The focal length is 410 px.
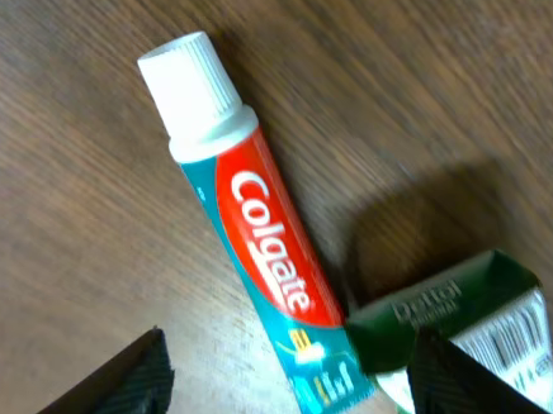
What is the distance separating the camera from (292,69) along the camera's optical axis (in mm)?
107

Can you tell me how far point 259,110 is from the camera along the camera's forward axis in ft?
0.362

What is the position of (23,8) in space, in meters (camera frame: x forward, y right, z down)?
(0.096, -0.058, -0.046)

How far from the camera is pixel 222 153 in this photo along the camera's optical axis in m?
0.091

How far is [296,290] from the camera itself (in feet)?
0.373

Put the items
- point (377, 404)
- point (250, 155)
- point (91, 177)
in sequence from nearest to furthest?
point (250, 155), point (91, 177), point (377, 404)

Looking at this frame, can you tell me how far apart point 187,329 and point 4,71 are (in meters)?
0.092

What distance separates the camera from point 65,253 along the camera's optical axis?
12.5 cm

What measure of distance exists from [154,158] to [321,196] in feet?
0.161

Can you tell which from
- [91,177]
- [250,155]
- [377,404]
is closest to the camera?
[250,155]

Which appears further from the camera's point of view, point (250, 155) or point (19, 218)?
point (19, 218)

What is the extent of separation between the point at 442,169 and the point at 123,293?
0.349 ft

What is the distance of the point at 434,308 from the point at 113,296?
3.88 inches

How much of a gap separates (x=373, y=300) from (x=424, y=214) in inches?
1.40

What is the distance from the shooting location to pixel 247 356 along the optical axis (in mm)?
149

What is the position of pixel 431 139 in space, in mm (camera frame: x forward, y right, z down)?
(118, 46, -20)

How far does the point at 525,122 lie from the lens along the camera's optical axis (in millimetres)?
118

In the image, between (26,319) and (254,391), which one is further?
(254,391)

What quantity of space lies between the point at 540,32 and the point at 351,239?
3.09 inches

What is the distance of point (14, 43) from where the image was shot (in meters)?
0.099

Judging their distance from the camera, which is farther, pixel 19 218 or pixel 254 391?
pixel 254 391

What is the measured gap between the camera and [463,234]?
0.437 feet

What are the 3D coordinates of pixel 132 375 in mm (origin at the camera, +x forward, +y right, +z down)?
(75, -26, 30)
